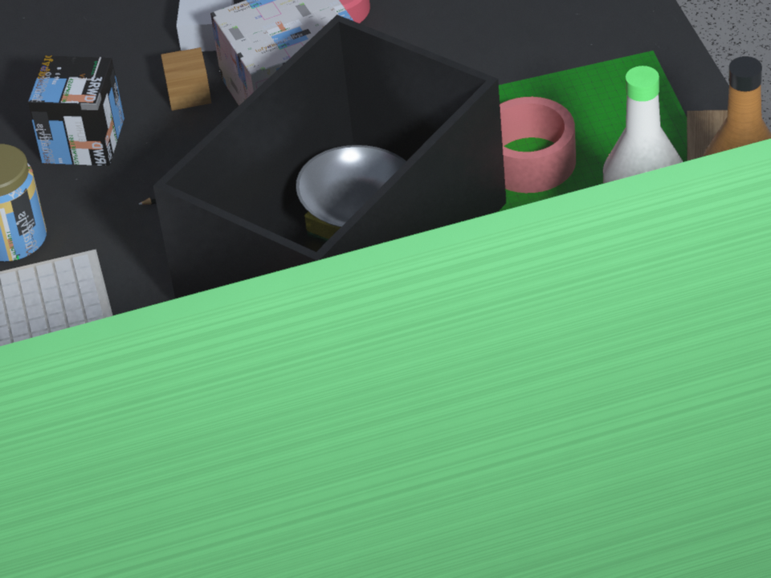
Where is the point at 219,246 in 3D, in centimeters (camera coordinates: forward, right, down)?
(253.0, -16.0, -4.1)

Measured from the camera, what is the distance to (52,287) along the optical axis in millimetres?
2667

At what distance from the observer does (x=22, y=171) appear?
8.729 ft

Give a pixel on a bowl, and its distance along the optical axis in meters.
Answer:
[344, 181], 2.707 meters

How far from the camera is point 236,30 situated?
9.217 feet

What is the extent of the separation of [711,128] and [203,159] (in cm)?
52.8

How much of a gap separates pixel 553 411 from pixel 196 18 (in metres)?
0.924

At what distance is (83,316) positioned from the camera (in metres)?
2.632

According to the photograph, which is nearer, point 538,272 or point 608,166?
point 538,272

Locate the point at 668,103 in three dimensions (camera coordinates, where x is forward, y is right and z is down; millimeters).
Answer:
(2811, 303, -198)

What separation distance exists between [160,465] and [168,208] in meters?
0.522

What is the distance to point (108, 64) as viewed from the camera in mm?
2795

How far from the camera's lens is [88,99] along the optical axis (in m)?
2.758

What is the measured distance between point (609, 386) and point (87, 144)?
2.758ft

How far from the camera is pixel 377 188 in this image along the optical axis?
2.700 m

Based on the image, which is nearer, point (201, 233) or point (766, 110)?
point (201, 233)

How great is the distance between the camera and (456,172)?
8.544 feet

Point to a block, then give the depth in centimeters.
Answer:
(186,79), 284.3 centimeters

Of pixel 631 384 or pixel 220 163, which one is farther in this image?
pixel 220 163
